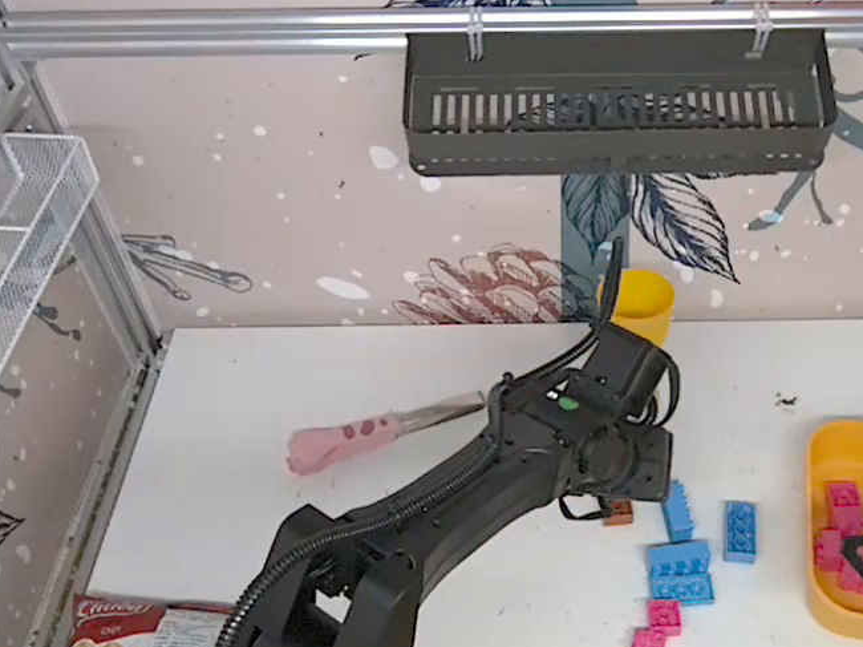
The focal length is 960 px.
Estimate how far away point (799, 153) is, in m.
0.95
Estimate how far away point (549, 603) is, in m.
0.99
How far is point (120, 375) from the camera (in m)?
1.28
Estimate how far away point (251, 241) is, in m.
1.19
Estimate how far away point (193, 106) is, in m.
1.04
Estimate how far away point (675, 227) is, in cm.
119.4
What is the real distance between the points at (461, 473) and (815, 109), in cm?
56.5
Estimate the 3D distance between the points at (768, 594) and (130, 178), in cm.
85.0
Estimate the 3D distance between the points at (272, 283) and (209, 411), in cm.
18.5
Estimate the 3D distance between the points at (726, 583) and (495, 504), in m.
0.44
